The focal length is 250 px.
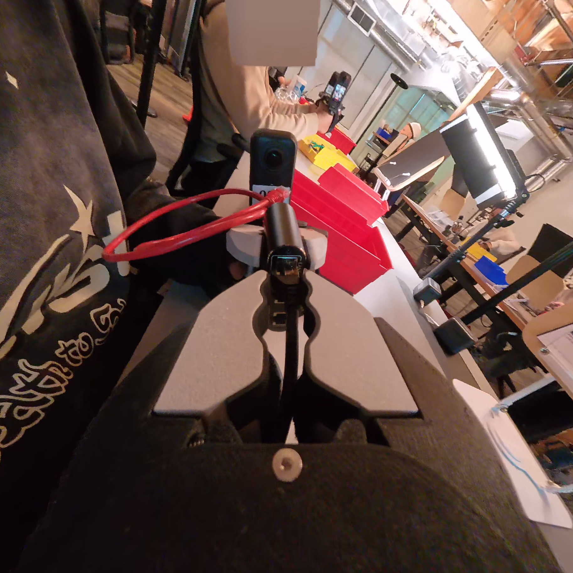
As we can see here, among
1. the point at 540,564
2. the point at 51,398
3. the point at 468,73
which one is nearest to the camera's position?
the point at 540,564

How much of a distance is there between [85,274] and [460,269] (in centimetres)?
254.6

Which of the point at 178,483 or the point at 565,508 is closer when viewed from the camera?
the point at 178,483

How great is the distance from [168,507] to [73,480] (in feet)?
0.07

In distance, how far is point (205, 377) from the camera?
0.07m

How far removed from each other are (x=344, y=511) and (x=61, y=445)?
228mm

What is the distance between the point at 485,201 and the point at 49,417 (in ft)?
3.32

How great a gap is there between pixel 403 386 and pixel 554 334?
60.2cm

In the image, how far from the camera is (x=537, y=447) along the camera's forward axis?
1.94 m

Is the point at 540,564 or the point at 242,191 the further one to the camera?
the point at 242,191

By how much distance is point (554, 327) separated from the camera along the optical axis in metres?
0.47

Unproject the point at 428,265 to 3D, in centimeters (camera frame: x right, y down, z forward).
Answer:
(149.6, -22.4, 266.8)

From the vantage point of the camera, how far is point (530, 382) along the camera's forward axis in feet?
8.06

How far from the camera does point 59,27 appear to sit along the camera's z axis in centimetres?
19.3

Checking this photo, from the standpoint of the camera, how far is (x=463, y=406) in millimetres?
65

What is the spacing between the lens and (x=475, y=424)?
0.199 feet

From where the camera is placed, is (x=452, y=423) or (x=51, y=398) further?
(x=51, y=398)

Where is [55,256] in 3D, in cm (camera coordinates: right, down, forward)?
(-17.0, -2.2, 18.8)

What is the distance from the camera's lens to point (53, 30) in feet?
0.62

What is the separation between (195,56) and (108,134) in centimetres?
80.8

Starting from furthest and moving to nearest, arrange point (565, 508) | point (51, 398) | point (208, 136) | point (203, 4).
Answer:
point (208, 136)
point (203, 4)
point (565, 508)
point (51, 398)

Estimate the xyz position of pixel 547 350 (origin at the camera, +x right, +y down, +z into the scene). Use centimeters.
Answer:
(46.1, 11.2, 44.4)

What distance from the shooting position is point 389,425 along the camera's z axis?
6.0 centimetres
